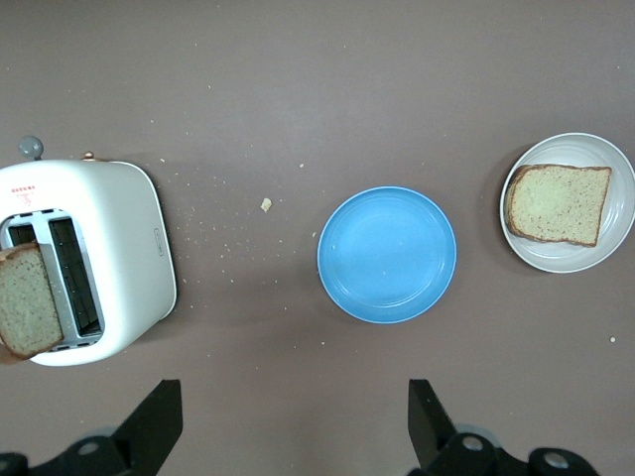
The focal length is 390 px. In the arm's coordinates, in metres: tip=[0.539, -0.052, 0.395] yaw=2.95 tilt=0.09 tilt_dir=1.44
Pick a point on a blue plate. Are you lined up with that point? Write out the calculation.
Blue plate: pixel (387, 248)
Spot straight below the gripper: (312, 234)
Error right in the image ≈ 0.110 m
Error up in the image ≈ -0.022 m
Image right, in the arm's axes = (cos(yaw), sin(yaw)) = (cos(2.95), sin(2.95)) = (-0.982, 0.190)
Image up, in the arm's axes = (-sin(yaw), cos(yaw)) = (-0.190, -0.982)
Move = error right × image right + error up × image up = 0.110 × (-0.982, 0.190) + (-0.022) × (-0.190, -0.982) = (-0.104, 0.043) m
New position = tip + move = (0.539, -0.052) + (-0.104, 0.043) = (0.435, -0.009) m
Length of the move = √((-0.104)² + 0.043²) = 0.113 m
Lined up (within 0.02 m)? 0.113 ≥ 0.02, so no
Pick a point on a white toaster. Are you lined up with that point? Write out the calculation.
White toaster: pixel (91, 212)
Spot straight below the gripper: (312, 234)
Error right in the image ≈ -0.223 m
Error up in the image ≈ 0.054 m
Image right, in the arm's axes = (cos(yaw), sin(yaw)) = (cos(2.95), sin(2.95)) = (-0.982, 0.190)
Image up, in the arm's axes = (-sin(yaw), cos(yaw)) = (-0.190, -0.982)
Move = error right × image right + error up × image up = -0.223 × (-0.982, 0.190) + 0.054 × (-0.190, -0.982) = (0.209, -0.095) m
New position = tip + move = (0.539, -0.052) + (0.209, -0.095) = (0.748, -0.147) m
Length of the move = √(0.209² + (-0.095)²) = 0.230 m
Lined up (within 0.02 m)? 0.230 ≥ 0.02, so no
